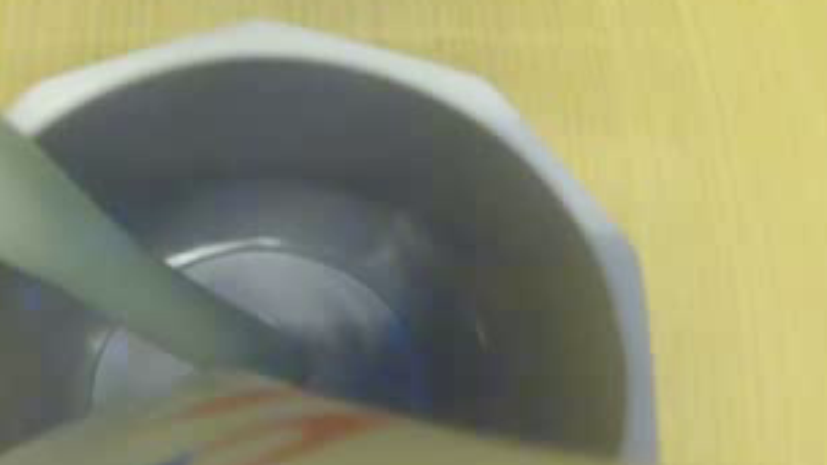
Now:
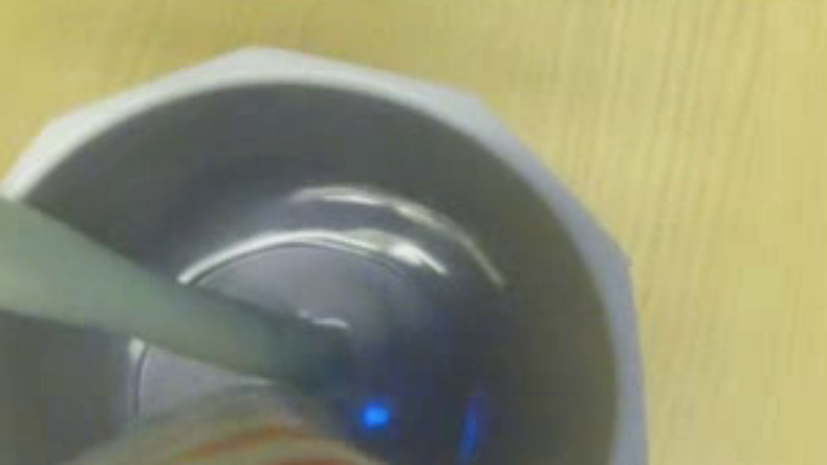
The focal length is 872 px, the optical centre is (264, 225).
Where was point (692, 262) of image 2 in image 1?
out of view
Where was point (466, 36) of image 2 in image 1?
out of view
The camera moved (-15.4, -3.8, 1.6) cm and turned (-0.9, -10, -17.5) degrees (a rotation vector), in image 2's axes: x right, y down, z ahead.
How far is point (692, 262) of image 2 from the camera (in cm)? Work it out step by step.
Same point in image 1: out of view, so can't triangulate
Depth ≈ 17.5 cm
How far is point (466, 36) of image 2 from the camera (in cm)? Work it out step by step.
Same point in image 1: out of view, so can't triangulate
Depth ≈ 19.2 cm
